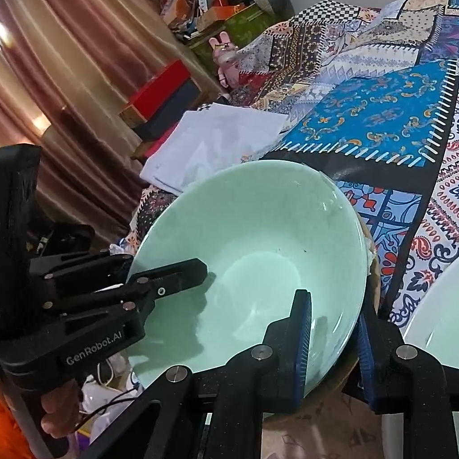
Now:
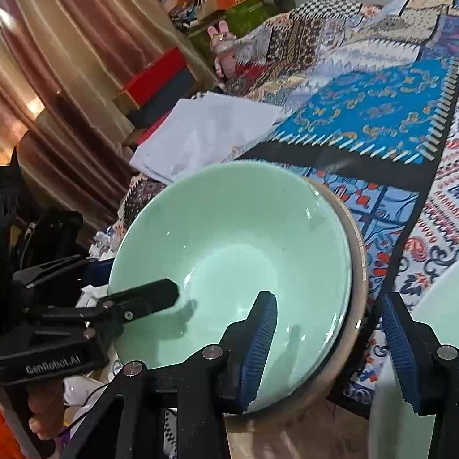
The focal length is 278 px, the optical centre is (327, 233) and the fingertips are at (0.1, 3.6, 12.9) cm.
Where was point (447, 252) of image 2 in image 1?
[450, 250]
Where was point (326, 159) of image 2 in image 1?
[334, 166]
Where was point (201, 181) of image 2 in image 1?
[221, 182]
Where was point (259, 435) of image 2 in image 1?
[280, 429]
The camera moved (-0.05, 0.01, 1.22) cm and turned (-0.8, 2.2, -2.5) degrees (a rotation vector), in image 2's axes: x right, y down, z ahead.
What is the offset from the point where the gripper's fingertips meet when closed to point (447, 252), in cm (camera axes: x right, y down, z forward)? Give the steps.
Same point in image 1: (450, 250)
Lens distortion: small
With the camera's turn undone = (450, 250) rotated by (0.8, -2.2, 2.5) degrees = (437, 251)
Shift in x = 437 − 447 = -10 px
Pixels from centre = 437 − 327 = 110 px
Depth = (focal length × move right − pixels from centre × move ahead) ÷ shift = (278 × (-0.05) − 110 × 1.22) ÷ (-10) = (-13.9 − 134.2) ÷ (-10) = -148.1 ÷ (-10) = 14.8 cm
Right of the camera ≈ 6.8 cm
Down from the camera ≈ 1.1 cm
From the fingertips = (right, down, depth) − fingertips = (6.8, 1.1, 14.8) − (0.1, 3.6, 12.9) = (6.7, -2.5, 1.9) cm
Would the fingertips close on that exact spot? no
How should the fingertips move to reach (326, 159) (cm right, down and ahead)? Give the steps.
Same point in image 1: (334, 166)
Lens distortion: small
With the camera's turn undone = (334, 166) rotated by (0.8, -2.2, 2.5) degrees = (326, 162)
Shift in y = 162 − 159 = 3 px, too small to triangulate
Estimated depth ≈ 23.5 cm
Right of the camera = (x − centre x) × depth ÷ focal length = (326 − 327) × 23.5 ÷ 278 = -0.1 cm
Down from the camera = (y − centre y) × depth ÷ focal length = (159 − 233) × 23.5 ÷ 278 = -6.3 cm
From the fingertips = (right, down, depth) − fingertips = (-0.1, -6.3, 23.5) − (0.1, 3.6, 12.9) = (-0.2, -9.9, 10.6) cm
Would the fingertips close on that exact spot? no
